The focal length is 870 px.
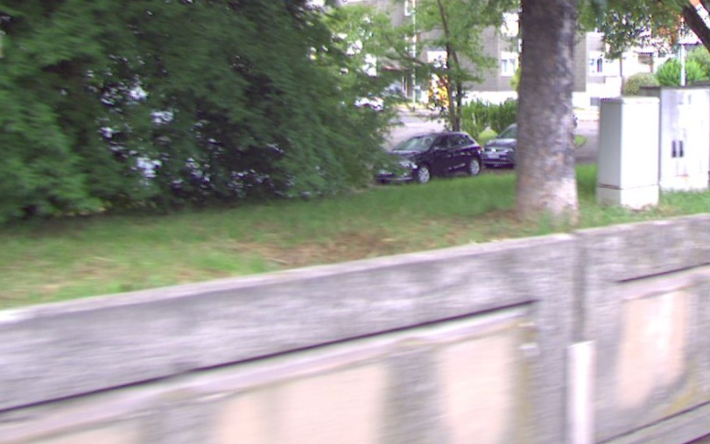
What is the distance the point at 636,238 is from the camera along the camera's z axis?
282 inches

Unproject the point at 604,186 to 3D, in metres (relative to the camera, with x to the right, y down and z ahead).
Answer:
(2.52, -0.34, 8.59)

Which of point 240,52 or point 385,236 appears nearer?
point 385,236

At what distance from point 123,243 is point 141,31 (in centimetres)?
244

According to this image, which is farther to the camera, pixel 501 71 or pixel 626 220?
pixel 501 71

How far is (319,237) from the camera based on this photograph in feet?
24.0

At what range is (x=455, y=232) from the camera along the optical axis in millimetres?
7230

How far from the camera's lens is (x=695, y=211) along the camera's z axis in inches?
320

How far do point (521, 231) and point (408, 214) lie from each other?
43.9 inches

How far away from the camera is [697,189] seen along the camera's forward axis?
33.1ft

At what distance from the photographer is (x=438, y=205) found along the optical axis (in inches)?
335

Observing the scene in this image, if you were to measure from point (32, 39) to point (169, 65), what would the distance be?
145cm

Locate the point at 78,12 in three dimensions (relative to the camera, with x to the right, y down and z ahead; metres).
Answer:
(-2.30, -1.69, 7.36)

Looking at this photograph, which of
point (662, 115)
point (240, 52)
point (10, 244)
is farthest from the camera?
point (662, 115)

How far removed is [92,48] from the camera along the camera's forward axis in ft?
26.3

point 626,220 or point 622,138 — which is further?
point 622,138

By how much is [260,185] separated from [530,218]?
17.9 feet

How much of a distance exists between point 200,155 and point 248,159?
98cm

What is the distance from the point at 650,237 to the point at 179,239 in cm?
392

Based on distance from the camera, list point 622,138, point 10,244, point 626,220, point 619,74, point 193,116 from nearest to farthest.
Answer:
point 10,244
point 626,220
point 622,138
point 193,116
point 619,74

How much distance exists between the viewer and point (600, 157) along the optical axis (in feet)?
28.1

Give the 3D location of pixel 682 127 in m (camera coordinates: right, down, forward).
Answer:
(3.88, -1.06, 9.97)

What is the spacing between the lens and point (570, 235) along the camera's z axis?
7017 millimetres
